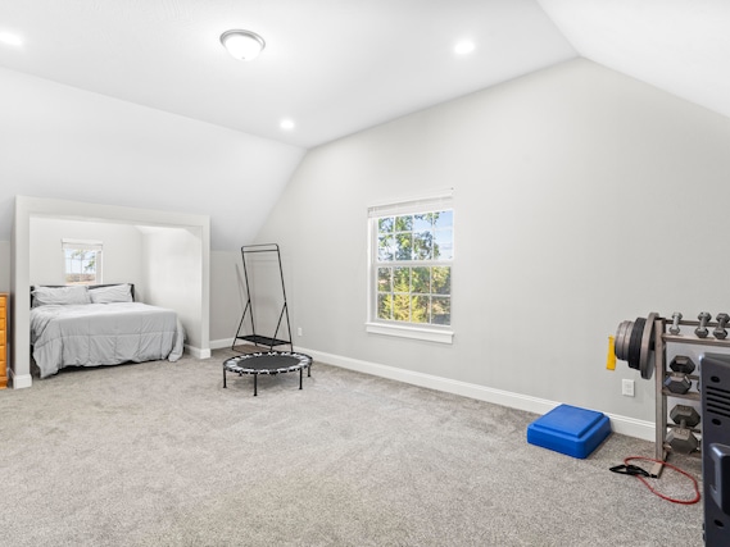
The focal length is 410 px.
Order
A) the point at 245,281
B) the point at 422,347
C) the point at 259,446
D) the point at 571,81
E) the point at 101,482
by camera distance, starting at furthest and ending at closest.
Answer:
the point at 245,281
the point at 422,347
the point at 571,81
the point at 259,446
the point at 101,482

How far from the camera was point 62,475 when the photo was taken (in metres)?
2.39

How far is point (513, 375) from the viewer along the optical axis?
3.72 m

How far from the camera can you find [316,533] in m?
1.92

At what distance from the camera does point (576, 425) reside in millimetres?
2904

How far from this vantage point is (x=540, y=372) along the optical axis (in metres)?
3.56

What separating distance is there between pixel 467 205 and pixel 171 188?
3626 mm

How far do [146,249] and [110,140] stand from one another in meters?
3.48

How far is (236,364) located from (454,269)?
2481mm

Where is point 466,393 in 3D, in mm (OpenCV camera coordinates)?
(970, 1163, 4003)

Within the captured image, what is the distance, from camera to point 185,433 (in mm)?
3041

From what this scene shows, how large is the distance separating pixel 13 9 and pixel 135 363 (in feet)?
13.5

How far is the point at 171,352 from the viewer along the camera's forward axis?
5583mm

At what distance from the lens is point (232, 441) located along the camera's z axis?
9.58 feet

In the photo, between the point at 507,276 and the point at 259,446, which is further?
the point at 507,276

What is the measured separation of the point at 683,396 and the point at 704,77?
187cm

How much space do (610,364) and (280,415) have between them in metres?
2.54

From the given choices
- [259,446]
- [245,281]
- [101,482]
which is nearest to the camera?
[101,482]

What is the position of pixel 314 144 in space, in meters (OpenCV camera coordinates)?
(-0.67, -1.72, 5.43)

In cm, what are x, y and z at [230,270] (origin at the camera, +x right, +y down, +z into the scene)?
(-218, -4, 654)

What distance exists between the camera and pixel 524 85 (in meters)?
3.63

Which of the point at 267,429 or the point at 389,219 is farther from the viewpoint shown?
the point at 389,219

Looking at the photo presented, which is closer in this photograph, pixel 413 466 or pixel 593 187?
pixel 413 466
